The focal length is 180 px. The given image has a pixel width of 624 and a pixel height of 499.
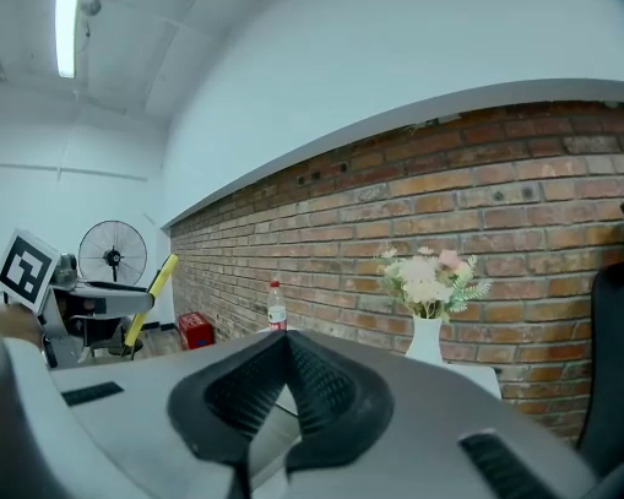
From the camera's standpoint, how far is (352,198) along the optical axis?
589mm

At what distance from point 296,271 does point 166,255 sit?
2.188 meters

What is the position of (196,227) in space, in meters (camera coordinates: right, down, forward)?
(-0.979, -0.176, 1.389)

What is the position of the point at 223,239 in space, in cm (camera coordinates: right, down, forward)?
(-55.7, -5.6, 108.8)

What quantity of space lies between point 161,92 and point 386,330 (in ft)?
9.897

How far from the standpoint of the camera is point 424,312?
315 millimetres

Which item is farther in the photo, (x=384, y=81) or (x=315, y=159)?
(x=315, y=159)

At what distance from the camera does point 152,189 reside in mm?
1825

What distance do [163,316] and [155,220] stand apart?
50.65 inches

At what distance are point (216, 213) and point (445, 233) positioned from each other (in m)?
1.254

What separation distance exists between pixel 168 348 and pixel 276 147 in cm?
220.9

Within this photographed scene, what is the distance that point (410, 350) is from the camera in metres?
0.342

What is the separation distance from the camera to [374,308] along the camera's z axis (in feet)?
1.826

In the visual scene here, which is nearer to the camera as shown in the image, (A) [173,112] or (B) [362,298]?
(B) [362,298]

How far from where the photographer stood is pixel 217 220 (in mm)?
1142

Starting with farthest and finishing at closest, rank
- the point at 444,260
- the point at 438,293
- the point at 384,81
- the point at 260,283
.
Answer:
the point at 260,283 → the point at 384,81 → the point at 444,260 → the point at 438,293

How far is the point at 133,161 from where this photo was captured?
159.3 cm

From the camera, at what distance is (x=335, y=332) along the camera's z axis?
2.083 ft

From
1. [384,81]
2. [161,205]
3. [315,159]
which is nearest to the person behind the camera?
[384,81]

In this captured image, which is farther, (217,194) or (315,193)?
(217,194)

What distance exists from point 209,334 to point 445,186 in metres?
1.561

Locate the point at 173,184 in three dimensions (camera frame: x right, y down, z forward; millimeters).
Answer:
(-1362, -628, 1461)

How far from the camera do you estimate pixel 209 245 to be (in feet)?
4.020
